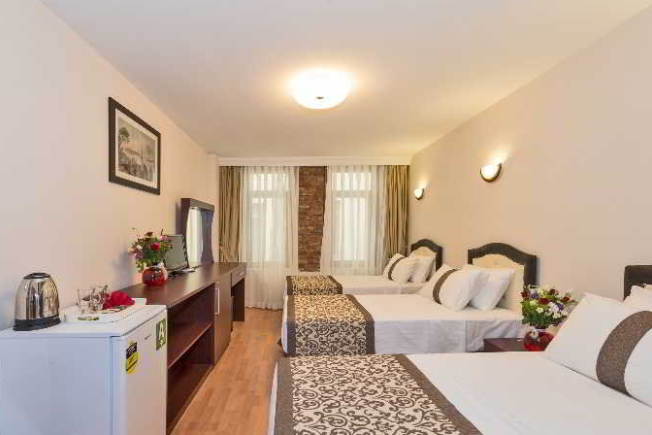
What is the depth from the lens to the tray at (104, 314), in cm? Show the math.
Edges: (61, 314), (146, 304)
Actual size parallel to the image plane ≈ 48.2 cm
Size in pixels = √((146 - 61)² + (314 - 304)²) = 86 px
Focal length ≈ 300 px
Distance = focal length × actual size / size in pixels = 300 × 48.2 / 86 = 168.1 cm
